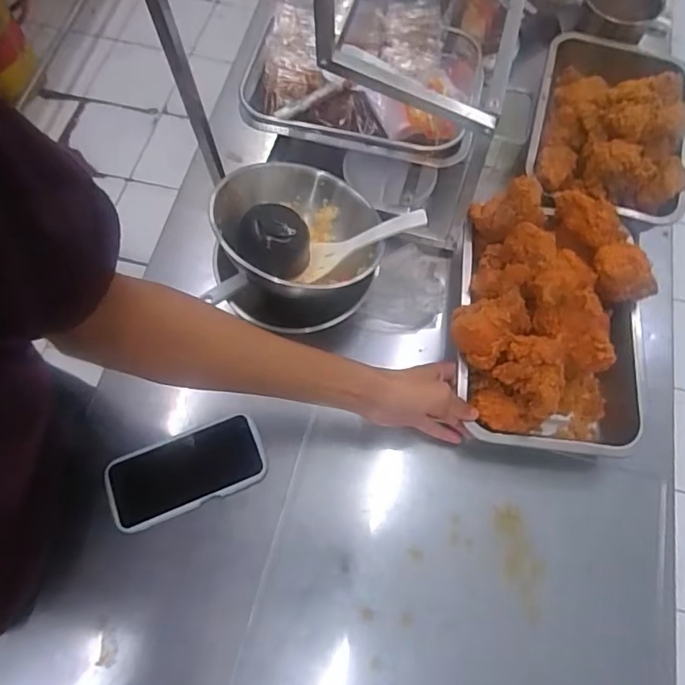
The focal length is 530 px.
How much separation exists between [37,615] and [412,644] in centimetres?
39.1

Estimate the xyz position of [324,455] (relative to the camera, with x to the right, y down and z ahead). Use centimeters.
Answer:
(-2.1, 13.4, 63.0)

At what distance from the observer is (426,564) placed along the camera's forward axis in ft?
1.894

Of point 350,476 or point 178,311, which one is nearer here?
point 178,311

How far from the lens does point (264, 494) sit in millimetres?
604

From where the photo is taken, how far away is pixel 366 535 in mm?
592

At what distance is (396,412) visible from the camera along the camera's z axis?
0.540 meters

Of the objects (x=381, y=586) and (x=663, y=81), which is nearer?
(x=381, y=586)

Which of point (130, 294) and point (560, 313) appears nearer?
point (130, 294)

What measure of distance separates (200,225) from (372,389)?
38.6 centimetres

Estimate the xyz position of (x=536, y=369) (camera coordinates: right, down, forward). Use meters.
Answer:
(0.198, 0.028, 0.535)

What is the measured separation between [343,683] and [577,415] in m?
0.393

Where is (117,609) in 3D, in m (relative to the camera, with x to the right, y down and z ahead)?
(-0.238, 0.283, 0.567)

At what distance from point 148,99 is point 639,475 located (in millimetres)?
1936

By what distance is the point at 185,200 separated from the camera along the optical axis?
2.394 feet

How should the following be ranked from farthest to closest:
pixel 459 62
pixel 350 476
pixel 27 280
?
1. pixel 459 62
2. pixel 350 476
3. pixel 27 280

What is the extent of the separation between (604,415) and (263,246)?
451mm

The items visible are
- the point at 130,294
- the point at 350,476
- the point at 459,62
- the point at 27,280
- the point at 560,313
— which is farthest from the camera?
the point at 459,62

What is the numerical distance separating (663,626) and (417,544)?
25.8 cm

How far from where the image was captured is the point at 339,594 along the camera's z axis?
0.568 meters

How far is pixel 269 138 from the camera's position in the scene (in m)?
0.775

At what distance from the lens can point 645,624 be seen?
0.533m

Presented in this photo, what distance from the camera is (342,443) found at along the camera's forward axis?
64.2 centimetres
